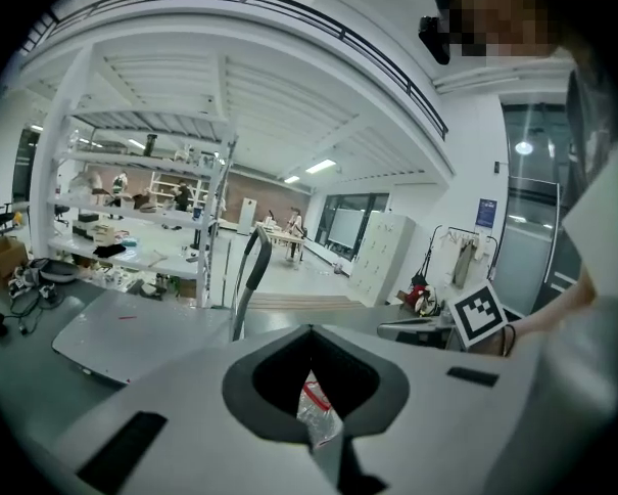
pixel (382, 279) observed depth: 2.78 m
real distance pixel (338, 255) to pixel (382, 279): 2.18 m
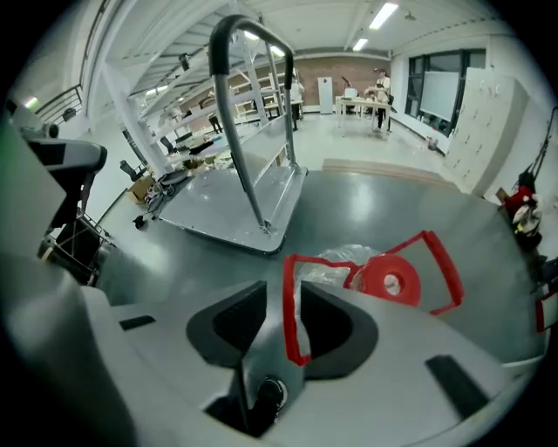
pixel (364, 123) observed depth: 3.09 m
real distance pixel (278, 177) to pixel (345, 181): 0.55 m
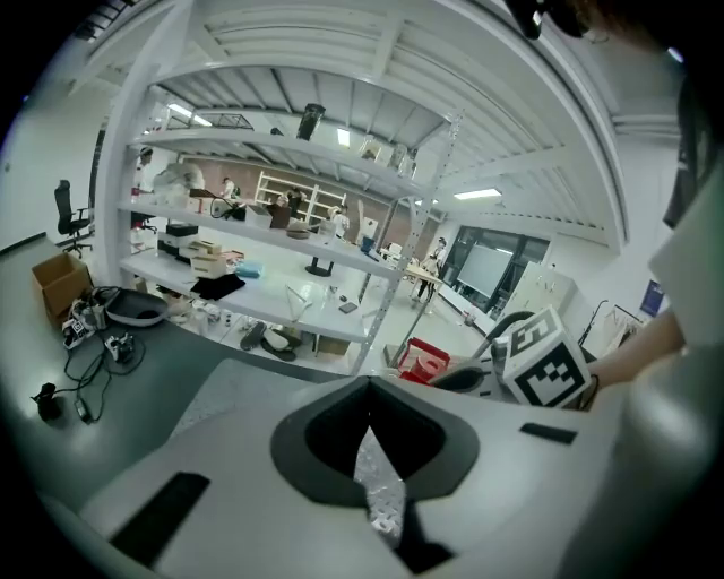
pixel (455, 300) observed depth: 4.63 m
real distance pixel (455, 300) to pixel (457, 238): 2.15 m
